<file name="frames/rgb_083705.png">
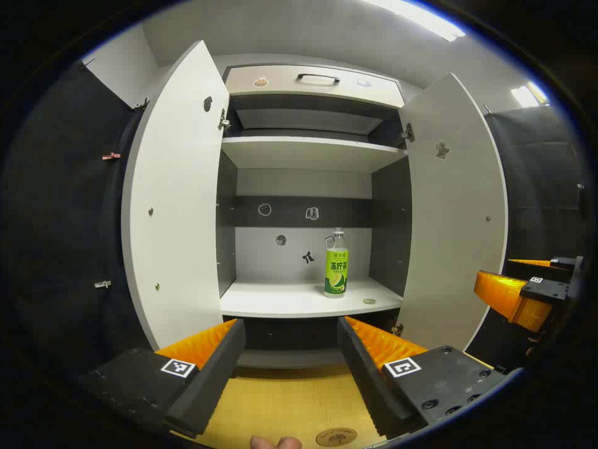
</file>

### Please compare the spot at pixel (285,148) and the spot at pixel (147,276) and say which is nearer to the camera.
spot at pixel (147,276)

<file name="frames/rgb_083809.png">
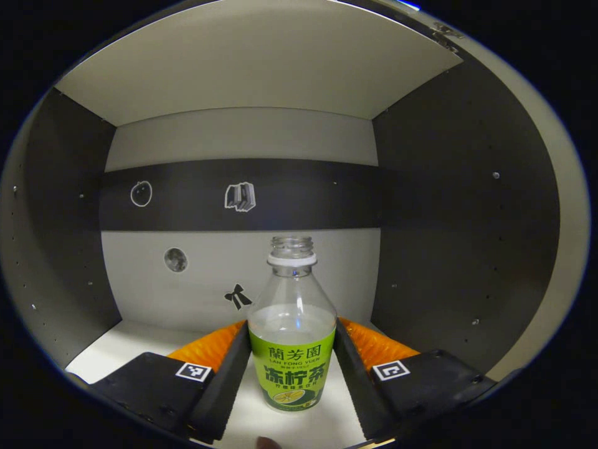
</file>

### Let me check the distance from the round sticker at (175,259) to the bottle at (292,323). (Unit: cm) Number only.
23.1

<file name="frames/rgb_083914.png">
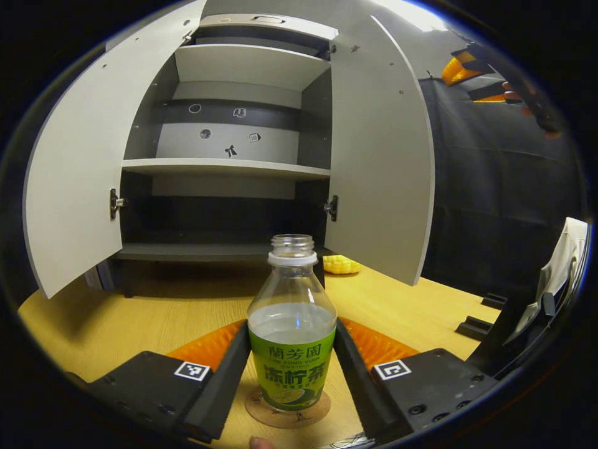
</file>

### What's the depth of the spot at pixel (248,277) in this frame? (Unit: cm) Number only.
51.1

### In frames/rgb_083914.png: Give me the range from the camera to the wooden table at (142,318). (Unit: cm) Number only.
24.3

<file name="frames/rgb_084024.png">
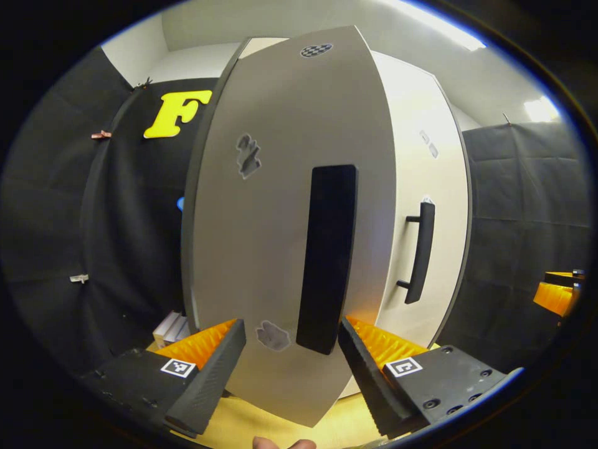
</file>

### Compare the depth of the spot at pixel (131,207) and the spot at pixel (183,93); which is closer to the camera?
spot at pixel (131,207)

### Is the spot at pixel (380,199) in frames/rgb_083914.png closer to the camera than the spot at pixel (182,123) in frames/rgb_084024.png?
Yes.

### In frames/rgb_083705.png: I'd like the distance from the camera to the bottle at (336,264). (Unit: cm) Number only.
50.9

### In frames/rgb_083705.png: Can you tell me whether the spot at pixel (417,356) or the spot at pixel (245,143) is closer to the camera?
spot at pixel (417,356)

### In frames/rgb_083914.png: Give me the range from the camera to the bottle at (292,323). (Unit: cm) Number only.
10.3

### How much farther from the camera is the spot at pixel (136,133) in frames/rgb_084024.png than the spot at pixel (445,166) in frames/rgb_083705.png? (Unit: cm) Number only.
29.7

